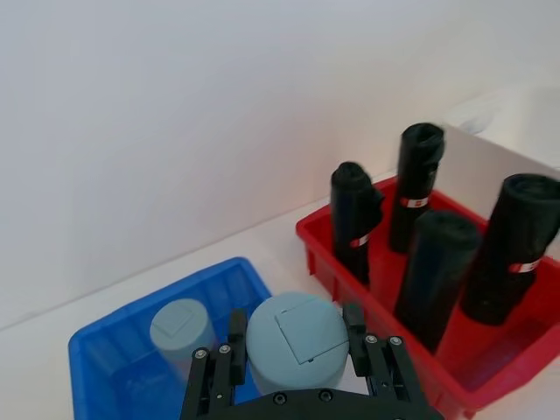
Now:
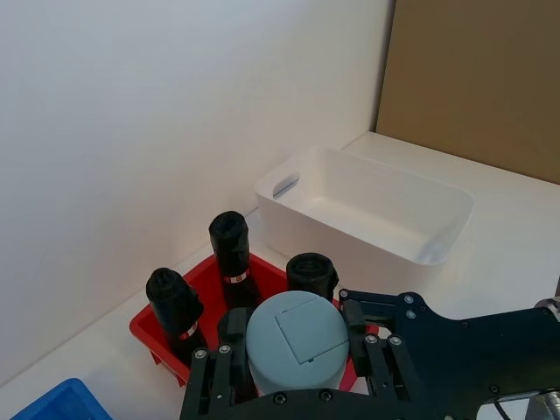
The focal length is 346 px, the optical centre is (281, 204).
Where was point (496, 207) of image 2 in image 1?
out of view
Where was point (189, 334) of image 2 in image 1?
[360, 243]
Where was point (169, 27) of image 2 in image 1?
out of view
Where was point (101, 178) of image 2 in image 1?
[292, 75]
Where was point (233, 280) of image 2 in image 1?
[410, 204]
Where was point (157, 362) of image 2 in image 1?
[312, 273]
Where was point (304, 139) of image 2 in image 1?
[502, 81]
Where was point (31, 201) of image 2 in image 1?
[231, 83]
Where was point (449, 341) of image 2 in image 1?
out of view
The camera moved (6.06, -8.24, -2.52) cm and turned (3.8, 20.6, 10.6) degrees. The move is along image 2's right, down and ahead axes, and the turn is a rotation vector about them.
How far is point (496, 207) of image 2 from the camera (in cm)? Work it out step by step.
Same point in image 1: out of view, so can't triangulate
Depth by eye ~ 68.0 cm
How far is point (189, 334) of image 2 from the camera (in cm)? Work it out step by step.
Same point in image 1: (360, 243)
Lens distortion: small
With the camera's turn undone = (360, 243) rotated by (-3.8, -20.6, -10.6) degrees = (243, 262)
Parallax in y = 262 - 334 = -72 px
Pixels from centre = 262 - 204 = 58 px
Depth = (focal length * move down - pixels from centre * move ahead) / parallax = (346 * (-8.24) - 58 * (-2.52)) / (-72) = (-2851.04 - (-146.16)) / (-72) = -2704.88 / (-72) = 37.6 cm
